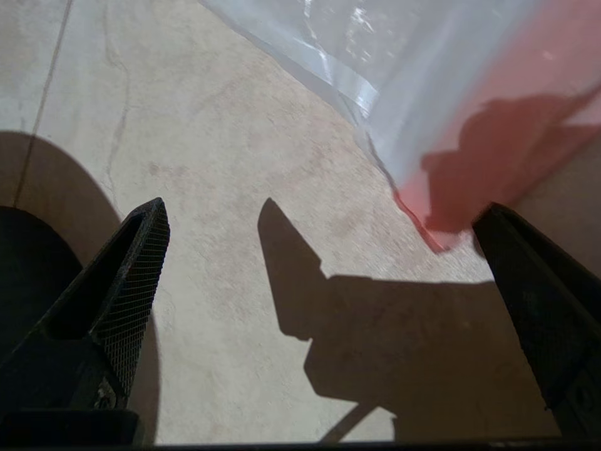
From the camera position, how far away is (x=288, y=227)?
0.599 ft

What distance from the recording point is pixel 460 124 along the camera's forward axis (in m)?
0.136

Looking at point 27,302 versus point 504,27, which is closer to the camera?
point 504,27

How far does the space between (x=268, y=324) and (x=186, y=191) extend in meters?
0.079

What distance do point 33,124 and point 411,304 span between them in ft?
0.823

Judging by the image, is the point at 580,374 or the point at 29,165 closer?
the point at 580,374

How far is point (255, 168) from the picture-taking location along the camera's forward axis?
19.0 centimetres

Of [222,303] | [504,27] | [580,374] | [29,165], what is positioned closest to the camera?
[580,374]

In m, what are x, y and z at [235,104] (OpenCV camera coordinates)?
(-0.032, -0.059, 0.194)

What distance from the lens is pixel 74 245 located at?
23.4cm

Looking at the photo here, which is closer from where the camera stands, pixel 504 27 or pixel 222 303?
pixel 504 27

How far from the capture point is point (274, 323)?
0.185 metres

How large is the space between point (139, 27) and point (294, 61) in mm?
108

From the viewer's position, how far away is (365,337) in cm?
16.9

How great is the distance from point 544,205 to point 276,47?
0.397ft

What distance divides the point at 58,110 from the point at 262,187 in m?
0.150

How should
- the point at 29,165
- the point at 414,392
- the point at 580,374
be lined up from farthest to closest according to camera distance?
the point at 29,165 → the point at 414,392 → the point at 580,374

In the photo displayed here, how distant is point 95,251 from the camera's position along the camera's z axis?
227 mm

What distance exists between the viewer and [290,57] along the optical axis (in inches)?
6.59

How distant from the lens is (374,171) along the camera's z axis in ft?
0.550

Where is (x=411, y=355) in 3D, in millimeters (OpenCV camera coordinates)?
(45, 52, 162)

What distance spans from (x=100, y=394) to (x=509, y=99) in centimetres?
13.8

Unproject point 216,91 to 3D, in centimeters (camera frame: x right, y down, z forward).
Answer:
(-4.2, -6.6, 19.9)
